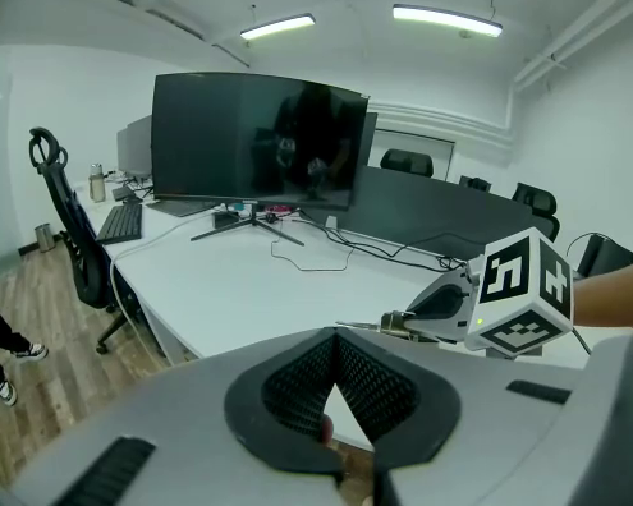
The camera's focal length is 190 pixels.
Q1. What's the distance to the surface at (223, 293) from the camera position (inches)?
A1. Approximately 13.8 in

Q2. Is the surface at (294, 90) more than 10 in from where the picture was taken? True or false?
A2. True

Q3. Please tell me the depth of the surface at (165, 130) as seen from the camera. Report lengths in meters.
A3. Approximately 0.401 m

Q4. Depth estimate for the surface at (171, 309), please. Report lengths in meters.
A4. Approximately 0.288 m

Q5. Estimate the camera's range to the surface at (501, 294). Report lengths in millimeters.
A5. Approximately 114 mm

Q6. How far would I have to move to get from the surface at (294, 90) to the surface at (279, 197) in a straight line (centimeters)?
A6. Approximately 30.8 cm

